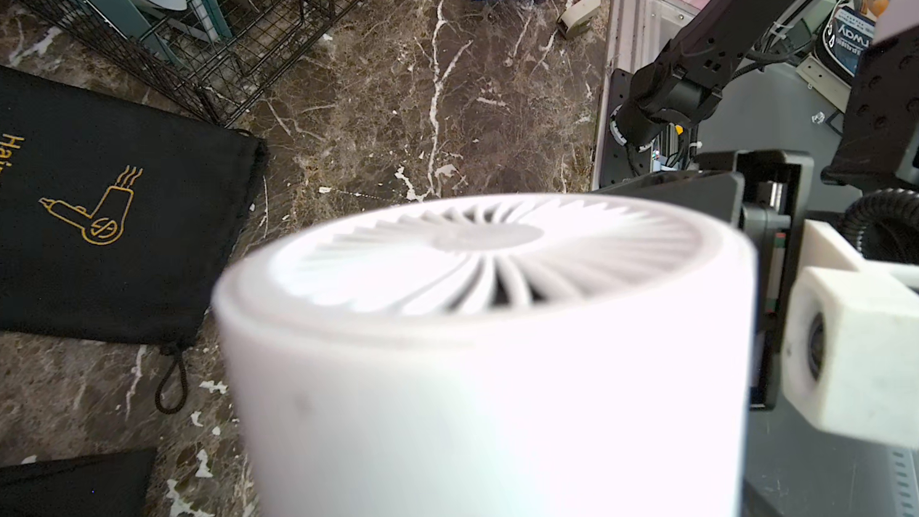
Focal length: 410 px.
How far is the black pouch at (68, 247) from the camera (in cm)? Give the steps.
Actual size ~ 20.4 cm
Opposite edges: (44, 333), (112, 98)
Size in pixels = sqrt((112 - 44)**2 + (333 - 98)**2) = 245 px
Depth = focal length * actual size / size in pixels = 410 * 20.4 / 245 = 34.1 cm
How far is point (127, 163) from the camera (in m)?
0.39
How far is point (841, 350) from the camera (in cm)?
9.3
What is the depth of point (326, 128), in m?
0.46
